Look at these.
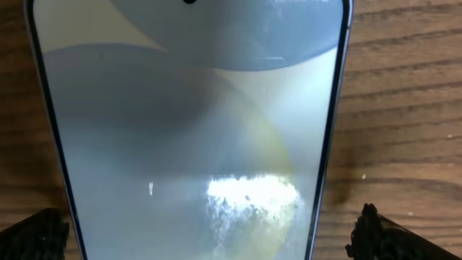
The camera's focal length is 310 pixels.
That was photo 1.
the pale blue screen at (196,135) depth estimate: 3.3 in
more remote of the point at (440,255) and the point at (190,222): the point at (190,222)
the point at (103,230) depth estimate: 3.8 in
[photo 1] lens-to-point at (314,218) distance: 4.0 in
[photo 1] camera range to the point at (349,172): 4.1 in
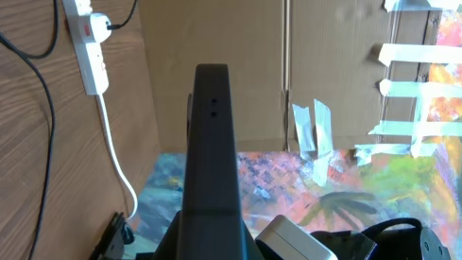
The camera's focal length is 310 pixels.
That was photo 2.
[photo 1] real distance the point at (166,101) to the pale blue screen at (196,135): 0.5 in
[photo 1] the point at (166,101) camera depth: 3.1 in
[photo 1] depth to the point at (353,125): 3.8 in
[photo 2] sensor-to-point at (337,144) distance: 41.7 in
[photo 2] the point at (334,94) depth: 38.8 in
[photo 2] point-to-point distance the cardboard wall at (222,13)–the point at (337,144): 22.5 in
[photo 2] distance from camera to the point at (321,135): 41.2 in
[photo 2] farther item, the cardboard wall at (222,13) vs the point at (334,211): the point at (334,211)
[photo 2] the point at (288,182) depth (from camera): 44.4 in
